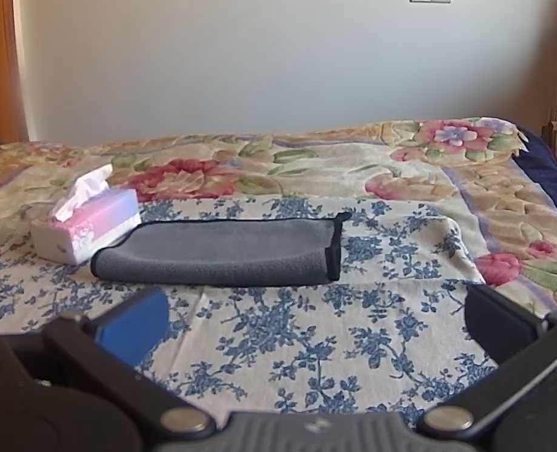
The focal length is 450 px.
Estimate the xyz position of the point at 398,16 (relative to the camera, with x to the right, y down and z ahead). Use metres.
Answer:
(0.467, -0.826, 1.592)

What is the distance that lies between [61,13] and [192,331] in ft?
6.420

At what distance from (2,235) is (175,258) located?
0.415 m

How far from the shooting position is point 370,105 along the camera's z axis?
1767mm

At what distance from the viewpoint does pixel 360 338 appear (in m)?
0.392

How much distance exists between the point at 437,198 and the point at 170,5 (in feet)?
4.916

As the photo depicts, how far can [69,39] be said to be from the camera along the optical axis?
180.8cm

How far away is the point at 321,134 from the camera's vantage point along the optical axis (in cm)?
108.5

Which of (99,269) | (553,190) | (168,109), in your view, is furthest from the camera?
(168,109)

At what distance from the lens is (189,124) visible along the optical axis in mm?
1910

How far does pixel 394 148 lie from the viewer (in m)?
0.983

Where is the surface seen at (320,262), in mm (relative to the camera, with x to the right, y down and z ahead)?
(44, 39, 471)

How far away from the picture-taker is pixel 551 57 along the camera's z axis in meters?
1.542

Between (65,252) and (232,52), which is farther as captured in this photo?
(232,52)

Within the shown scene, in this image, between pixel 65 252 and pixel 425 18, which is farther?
pixel 425 18

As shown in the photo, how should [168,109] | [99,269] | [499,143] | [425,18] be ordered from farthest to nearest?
[168,109] > [425,18] > [499,143] > [99,269]

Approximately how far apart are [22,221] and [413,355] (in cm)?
73.4

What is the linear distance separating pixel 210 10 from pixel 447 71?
1.013 m

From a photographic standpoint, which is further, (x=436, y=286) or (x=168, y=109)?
(x=168, y=109)

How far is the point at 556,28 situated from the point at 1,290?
2.023m

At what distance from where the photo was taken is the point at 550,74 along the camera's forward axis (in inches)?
61.92

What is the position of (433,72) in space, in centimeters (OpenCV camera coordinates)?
(62.2, -61.9, 166.5)

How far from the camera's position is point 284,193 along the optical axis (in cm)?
81.9
